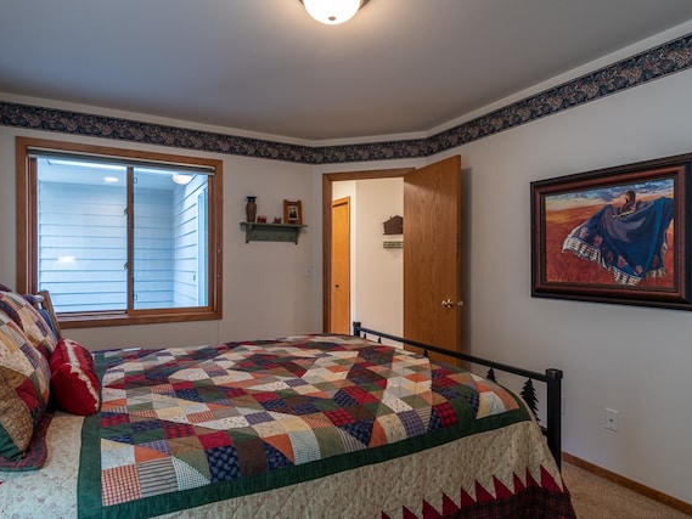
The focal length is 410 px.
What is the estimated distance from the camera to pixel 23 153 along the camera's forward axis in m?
2.85

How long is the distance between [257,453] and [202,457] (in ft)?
0.46

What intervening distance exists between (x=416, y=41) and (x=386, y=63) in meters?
0.28

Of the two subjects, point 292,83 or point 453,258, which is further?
point 453,258

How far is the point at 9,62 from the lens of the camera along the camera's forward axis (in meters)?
2.36

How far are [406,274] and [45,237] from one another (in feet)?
9.56

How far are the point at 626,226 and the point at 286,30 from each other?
2074mm

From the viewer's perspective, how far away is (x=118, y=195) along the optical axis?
3323 mm

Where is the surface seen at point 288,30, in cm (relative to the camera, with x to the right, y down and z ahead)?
(-29, -115, 206)

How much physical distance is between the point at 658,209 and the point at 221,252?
119 inches

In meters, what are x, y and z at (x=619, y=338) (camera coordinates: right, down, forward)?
(1.53, 0.44, 2.36)

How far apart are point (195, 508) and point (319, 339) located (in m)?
1.52

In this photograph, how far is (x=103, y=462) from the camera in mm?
1001

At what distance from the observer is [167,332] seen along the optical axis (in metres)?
3.35

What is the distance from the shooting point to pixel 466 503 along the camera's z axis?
140cm

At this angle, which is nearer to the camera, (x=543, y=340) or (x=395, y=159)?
(x=543, y=340)

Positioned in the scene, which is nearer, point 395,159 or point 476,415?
point 476,415

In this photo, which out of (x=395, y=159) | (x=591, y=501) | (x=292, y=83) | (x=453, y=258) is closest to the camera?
(x=591, y=501)

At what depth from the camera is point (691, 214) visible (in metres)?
2.03

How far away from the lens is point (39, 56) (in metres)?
2.29

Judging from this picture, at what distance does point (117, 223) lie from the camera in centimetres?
331

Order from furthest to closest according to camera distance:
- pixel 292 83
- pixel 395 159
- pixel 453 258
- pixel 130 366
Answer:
1. pixel 395 159
2. pixel 453 258
3. pixel 292 83
4. pixel 130 366

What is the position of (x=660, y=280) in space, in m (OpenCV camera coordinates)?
(1.60, 0.10, 2.15)
